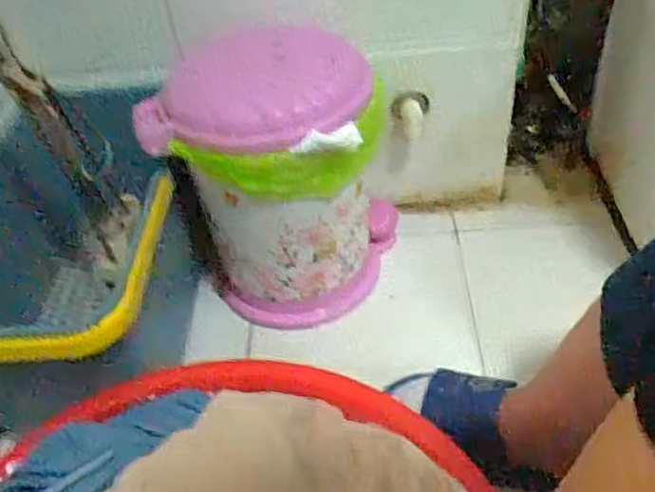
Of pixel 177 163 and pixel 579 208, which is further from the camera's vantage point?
pixel 579 208

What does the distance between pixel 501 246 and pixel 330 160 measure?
43.2 centimetres

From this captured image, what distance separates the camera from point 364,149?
702mm

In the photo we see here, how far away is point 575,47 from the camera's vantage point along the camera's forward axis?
0.995 meters

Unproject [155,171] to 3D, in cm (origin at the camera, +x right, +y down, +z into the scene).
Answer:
(-19.5, -8.4, 72.1)

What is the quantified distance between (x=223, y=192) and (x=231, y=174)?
3.1 cm

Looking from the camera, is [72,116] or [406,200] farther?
[406,200]

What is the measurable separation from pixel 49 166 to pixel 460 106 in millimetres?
638

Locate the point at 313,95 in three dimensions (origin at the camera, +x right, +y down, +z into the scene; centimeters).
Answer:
(-1.5, -16.5, 69.8)

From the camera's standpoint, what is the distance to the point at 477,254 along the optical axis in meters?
0.991

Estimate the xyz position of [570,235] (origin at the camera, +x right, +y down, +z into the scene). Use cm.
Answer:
(38.5, -1.7, 100.8)

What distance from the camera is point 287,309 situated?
0.865 m

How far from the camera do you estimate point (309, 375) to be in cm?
60.4

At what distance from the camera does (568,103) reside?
3.470ft

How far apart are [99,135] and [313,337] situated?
1.264 ft

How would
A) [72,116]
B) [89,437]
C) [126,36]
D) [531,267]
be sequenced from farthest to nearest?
[531,267], [126,36], [72,116], [89,437]

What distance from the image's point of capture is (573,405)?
0.580m

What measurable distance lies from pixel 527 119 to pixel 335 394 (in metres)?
0.684

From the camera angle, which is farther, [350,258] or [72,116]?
[350,258]

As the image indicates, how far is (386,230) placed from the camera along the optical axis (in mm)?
938

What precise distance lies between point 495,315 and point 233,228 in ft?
1.450

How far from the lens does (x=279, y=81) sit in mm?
686

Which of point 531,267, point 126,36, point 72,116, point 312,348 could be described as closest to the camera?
point 72,116
